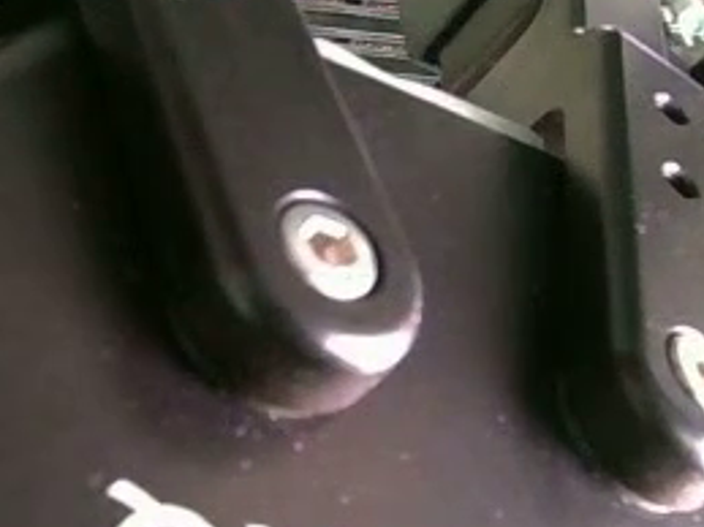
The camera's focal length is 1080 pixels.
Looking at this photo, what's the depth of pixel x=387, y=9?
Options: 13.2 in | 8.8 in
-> 8.8 in
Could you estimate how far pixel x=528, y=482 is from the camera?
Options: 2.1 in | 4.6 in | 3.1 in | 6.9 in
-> 3.1 in
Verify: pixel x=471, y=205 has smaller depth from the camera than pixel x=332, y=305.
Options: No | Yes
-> No
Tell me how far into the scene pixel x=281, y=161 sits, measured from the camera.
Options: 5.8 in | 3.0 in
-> 3.0 in
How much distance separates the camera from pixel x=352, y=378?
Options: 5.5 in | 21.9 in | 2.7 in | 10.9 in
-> 2.7 in
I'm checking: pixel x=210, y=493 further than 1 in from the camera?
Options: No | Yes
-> Yes
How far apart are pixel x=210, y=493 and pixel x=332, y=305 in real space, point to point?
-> 0.6 in
